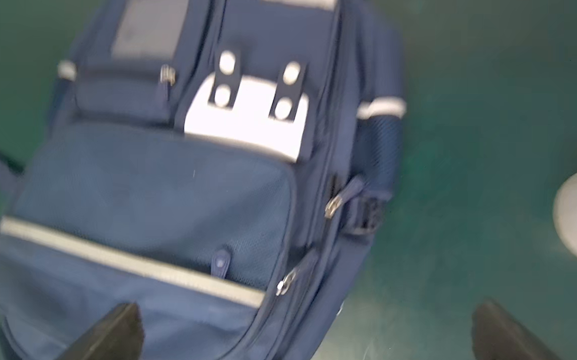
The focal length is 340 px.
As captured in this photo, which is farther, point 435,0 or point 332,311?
point 435,0

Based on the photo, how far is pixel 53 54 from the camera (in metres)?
0.466

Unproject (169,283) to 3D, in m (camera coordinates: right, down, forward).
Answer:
(-0.091, 0.073, 0.284)

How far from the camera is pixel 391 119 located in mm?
315

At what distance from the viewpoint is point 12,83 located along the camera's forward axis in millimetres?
471

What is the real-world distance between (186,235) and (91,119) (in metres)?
0.160

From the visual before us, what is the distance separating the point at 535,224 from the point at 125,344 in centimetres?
36.7

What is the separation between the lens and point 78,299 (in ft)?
0.986

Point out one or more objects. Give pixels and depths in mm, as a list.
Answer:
- bag [173,176]: 308 mm

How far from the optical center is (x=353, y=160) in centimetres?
32.8

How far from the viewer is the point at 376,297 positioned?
1.151 feet

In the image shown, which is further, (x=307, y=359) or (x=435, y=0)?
(x=435, y=0)

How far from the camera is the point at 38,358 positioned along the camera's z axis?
0.973 ft

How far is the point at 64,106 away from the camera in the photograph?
36.3 centimetres

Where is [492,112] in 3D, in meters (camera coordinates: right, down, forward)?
(0.221, -0.069, 0.350)

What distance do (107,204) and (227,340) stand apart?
0.506 ft

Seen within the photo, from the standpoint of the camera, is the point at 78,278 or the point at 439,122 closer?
the point at 78,278

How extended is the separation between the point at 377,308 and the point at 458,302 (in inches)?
3.01
